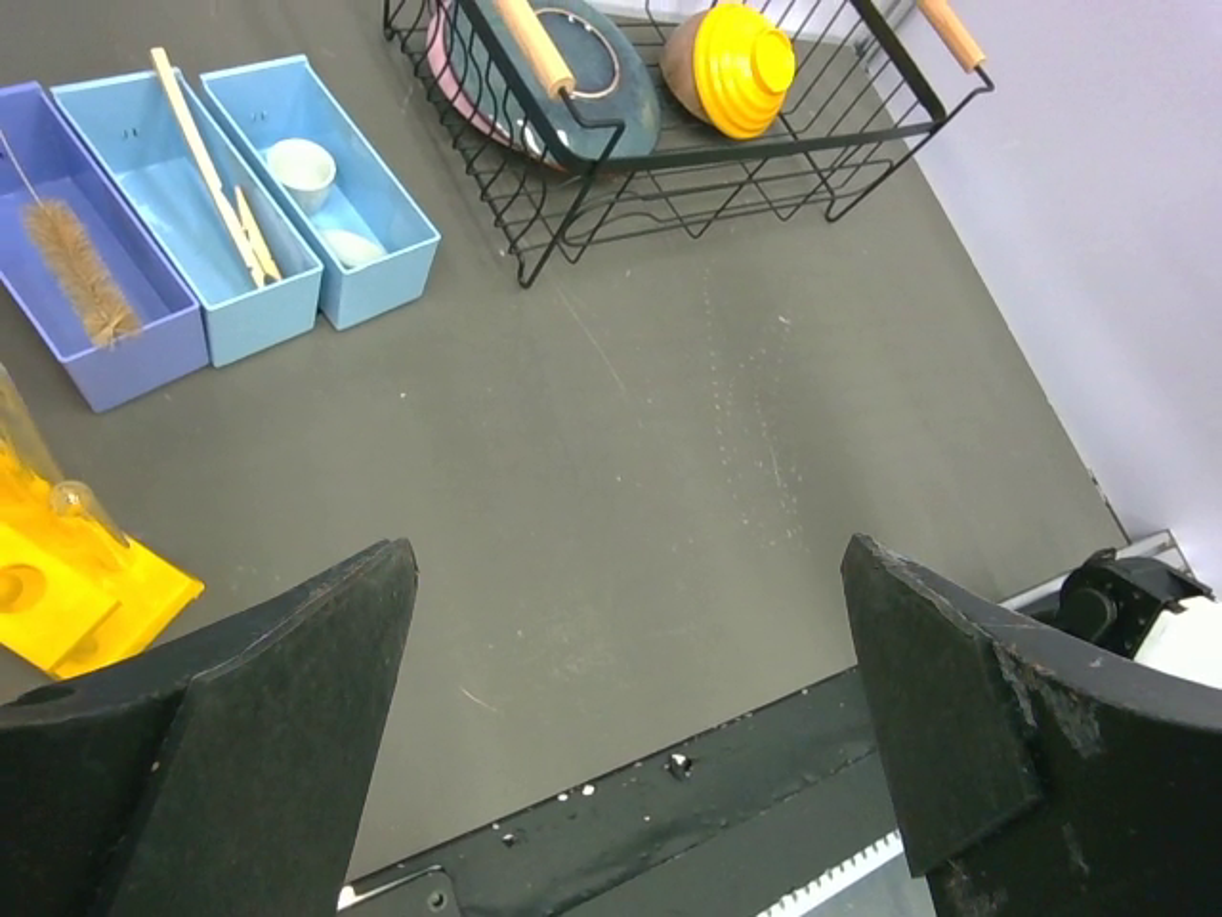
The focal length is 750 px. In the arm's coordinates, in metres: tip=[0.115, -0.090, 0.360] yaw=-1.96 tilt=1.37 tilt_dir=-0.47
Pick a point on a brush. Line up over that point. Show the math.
Brush: at (58, 230)
Where the gripper would land: (401, 744)
Gap right in the picture ≈ -0.228 m
Gap up in the picture ≈ 0.239 m
Picture right, in the arm's axes = (cos(yaw), sin(yaw)) = (cos(-1.96), sin(-1.96)) = (-0.379, -0.925)
Picture up, in the arm's axes = (-sin(yaw), cos(yaw)) = (0.925, -0.379)
Move = gap right × picture right + gap up × picture up = -0.228 × (-0.379, -0.925) + 0.239 × (0.925, -0.379) = (0.307, 0.120) m
Goal = tip + move = (0.115, -0.090) + (0.307, 0.120) = (0.422, 0.030) m
Length of the move = √(0.307² + 0.120²) = 0.330 m
Lined up already (within 0.02 m)? 0.330 ≥ 0.02, so no
